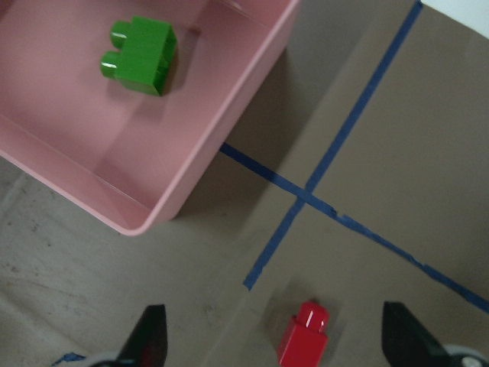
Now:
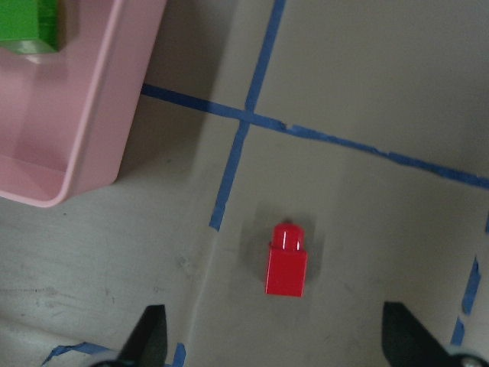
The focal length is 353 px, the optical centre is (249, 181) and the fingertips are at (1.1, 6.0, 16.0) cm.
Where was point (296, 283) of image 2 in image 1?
[310, 364]
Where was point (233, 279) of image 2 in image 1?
[250, 340]
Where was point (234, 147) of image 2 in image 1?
[285, 219]
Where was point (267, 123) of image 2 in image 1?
[321, 206]
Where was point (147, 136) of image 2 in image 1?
[212, 187]
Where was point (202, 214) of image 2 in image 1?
[239, 271]
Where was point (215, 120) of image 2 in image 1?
[275, 190]
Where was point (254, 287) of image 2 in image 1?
[267, 354]
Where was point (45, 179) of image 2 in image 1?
[124, 205]
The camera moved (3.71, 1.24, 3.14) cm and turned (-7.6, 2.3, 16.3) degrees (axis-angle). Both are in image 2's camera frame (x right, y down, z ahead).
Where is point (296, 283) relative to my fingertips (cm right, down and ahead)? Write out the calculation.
Same point in image 1: (310, 364)
Lens distortion: small
Without the rotation = (310, 364) rotated by (7.6, -2.3, -16.3) degrees = (332, 287)
Disparity in x = 332 - 296 = 36 px
Pixels from centre = 332 - 249 = 83 px
Depth = (focal length * move right - pixels from centre * move ahead) / disparity = (353 * 3.71 - 83 * 3.14) / 36 = (1309.63 - 260.62) / 36 = 1049.01 / 36 = 29.1 cm
Right of the camera = (x - centre x) * depth / focal length = (296 - 249) * 29.1 / 353 = 3.9 cm
Down from the camera = (y - centre y) * depth / focal length = (283 - 181) * 29.1 / 353 = 8.4 cm
From the fingertips = (right, down, depth) - fingertips = (3.9, 8.4, 29.1) - (1.1, 6.0, 16.0) = (2.8, 2.4, 13.1) cm
If I closed now, would that point be between the fingertips? no
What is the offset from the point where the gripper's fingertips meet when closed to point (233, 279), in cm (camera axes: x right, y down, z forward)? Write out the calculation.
Same point in image 1: (250, 340)
Lens distortion: small
Without the rotation = (250, 340) rotated by (7.6, -2.3, -16.3) degrees = (272, 283)
Disparity in x = 272 - 233 = 39 px
Pixels from centre = 272 - 249 = 23 px
Depth = (focal length * move right - pixels from centre * move ahead) / disparity = (353 * 3.71 - 23 * 3.14) / 39 = (1309.63 - 72.22) / 39 = 1237.41 / 39 = 31.7 cm
Right of the camera = (x - centre x) * depth / focal length = (233 - 249) * 31.7 / 353 = -1.4 cm
Down from the camera = (y - centre y) * depth / focal length = (279 - 181) * 31.7 / 353 = 8.8 cm
From the fingertips = (right, down, depth) - fingertips = (-1.4, 8.8, 31.7) - (1.1, 6.0, 16.0) = (-2.5, 2.8, 15.7) cm
If I closed now, would that point be between the fingertips? no
